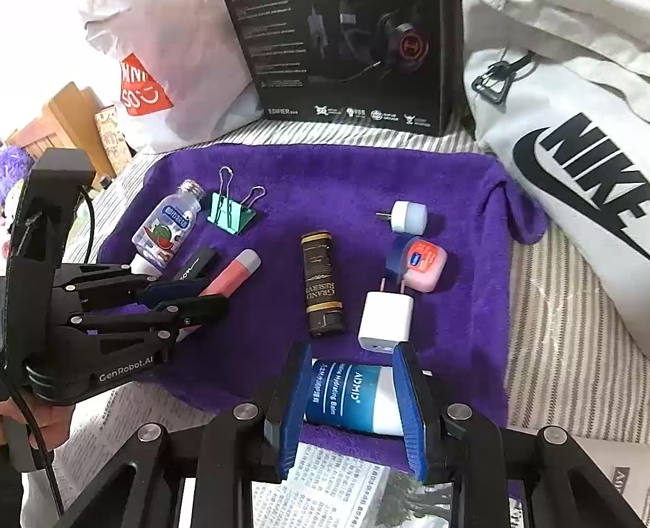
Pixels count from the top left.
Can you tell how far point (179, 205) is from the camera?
That's 26.5 cm.
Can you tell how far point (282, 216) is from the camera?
That's 26.3 cm.
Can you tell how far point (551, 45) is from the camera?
That's 14.4 cm.
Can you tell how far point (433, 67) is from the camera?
That's 22.9 cm.
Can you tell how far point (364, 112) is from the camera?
That's 30.4 cm.
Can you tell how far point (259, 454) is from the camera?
That's 6.8 cm.
